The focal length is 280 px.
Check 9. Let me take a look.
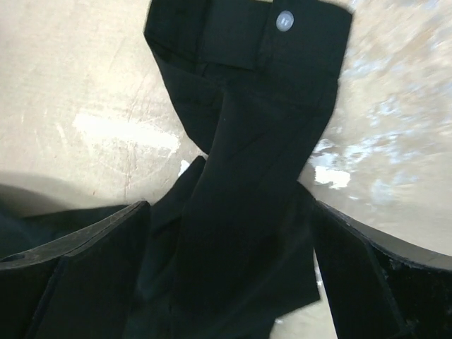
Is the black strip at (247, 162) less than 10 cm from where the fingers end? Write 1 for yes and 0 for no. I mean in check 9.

1

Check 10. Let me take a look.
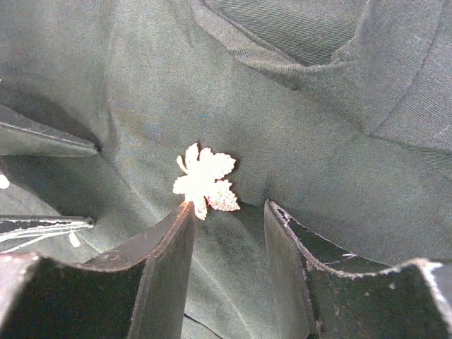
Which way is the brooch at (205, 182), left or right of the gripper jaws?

Left

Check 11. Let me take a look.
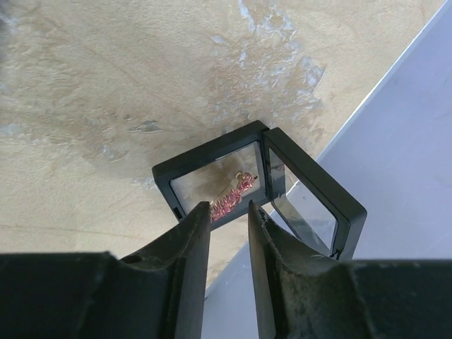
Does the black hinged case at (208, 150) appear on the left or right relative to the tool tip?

Left

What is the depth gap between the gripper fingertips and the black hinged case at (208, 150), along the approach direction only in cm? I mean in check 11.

Around 2.6 cm

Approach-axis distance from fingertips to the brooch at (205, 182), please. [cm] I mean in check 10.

Around 1.3 cm

